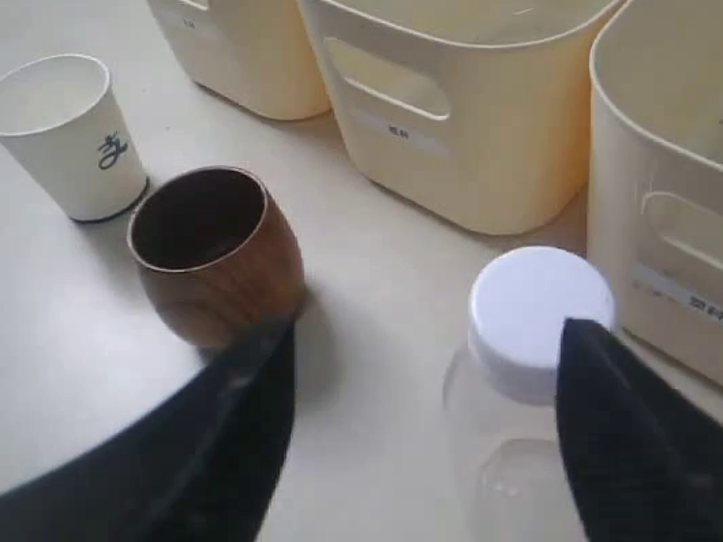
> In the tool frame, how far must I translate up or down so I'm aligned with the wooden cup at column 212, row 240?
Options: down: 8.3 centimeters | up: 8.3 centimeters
down: 8.3 centimeters
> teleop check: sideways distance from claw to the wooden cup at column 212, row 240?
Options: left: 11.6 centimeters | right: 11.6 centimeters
left: 11.6 centimeters
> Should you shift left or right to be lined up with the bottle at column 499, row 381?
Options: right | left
right
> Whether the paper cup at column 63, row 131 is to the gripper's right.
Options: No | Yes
No
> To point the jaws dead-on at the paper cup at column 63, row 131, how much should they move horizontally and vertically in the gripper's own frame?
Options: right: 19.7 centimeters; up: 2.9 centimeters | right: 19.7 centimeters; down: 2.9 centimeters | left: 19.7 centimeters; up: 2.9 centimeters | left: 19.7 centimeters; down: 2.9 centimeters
left: 19.7 centimeters; down: 2.9 centimeters
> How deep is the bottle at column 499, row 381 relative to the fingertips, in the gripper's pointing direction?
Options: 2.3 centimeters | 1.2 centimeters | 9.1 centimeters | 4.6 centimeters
4.6 centimeters
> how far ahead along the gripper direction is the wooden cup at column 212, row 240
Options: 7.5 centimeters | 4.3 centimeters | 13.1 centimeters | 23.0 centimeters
23.0 centimeters
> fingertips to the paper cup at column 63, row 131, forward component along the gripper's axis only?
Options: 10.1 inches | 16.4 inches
10.1 inches
